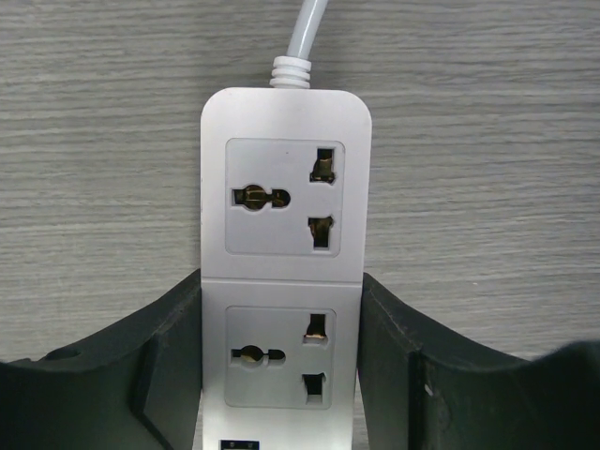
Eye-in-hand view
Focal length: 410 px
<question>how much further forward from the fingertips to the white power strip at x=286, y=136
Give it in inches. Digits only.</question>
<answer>0.4</answer>
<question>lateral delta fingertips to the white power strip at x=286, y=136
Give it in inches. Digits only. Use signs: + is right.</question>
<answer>+0.1</answer>
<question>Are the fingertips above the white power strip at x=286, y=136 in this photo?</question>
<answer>no</answer>
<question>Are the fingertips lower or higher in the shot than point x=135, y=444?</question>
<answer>higher</answer>
